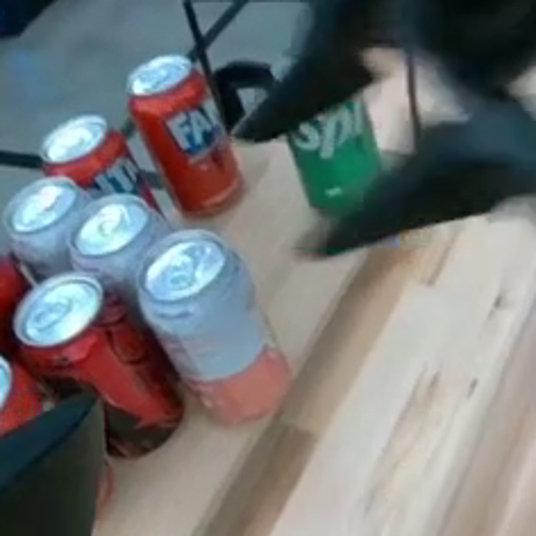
The longest visible dimension of the red can at 171,103 is 130 millimetres.
In the real scene, the green can at 332,144 and the red can at 171,103 are separated by 128 millimetres, point to point.
A grasp on the red can at 171,103 requires a jaw opening of about 60 millimetres.
Measured from the camera, the red can at 171,103 is 558 millimetres away.
